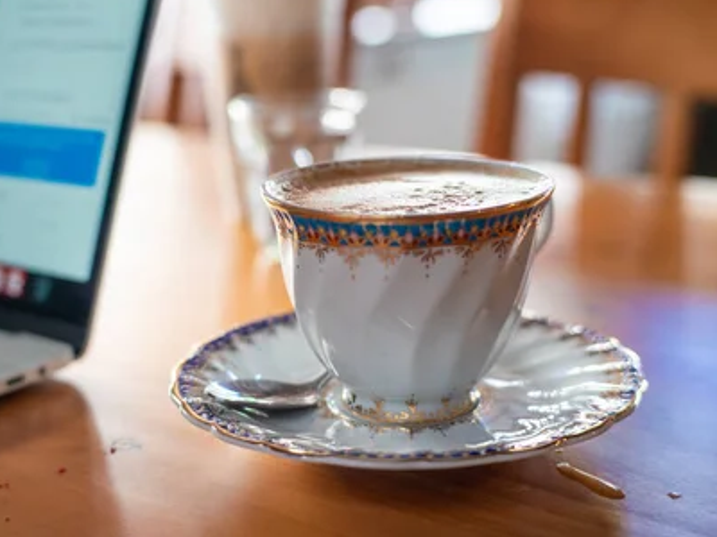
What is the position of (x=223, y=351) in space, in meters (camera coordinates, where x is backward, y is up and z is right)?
(-0.48, -0.04, -0.06)

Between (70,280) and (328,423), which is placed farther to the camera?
(70,280)

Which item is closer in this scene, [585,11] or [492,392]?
[492,392]

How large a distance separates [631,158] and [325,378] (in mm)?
2052

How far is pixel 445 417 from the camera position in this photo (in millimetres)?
428

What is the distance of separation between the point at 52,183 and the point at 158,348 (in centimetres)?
11

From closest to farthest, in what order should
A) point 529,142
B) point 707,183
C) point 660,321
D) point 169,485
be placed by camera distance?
point 169,485 → point 660,321 → point 707,183 → point 529,142

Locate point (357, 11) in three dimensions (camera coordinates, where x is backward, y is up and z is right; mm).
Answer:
(-1283, 311, -1)

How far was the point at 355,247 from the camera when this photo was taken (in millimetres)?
389

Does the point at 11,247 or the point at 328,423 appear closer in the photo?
the point at 328,423

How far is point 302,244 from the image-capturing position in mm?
405

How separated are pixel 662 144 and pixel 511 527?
0.78 m

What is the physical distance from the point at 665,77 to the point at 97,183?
690mm

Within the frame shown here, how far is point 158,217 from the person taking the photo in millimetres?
909

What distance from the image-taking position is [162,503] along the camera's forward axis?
1.30 feet

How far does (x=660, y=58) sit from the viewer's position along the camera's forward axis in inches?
41.5

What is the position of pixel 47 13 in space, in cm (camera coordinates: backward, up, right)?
(-58, 14, -17)

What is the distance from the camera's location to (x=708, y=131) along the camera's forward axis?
2208 mm

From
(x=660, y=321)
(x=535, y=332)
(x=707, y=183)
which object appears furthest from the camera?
(x=707, y=183)

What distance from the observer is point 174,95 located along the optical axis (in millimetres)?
1505

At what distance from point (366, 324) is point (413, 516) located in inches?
2.9

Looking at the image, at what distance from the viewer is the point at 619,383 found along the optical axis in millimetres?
437

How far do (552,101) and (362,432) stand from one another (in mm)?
2286
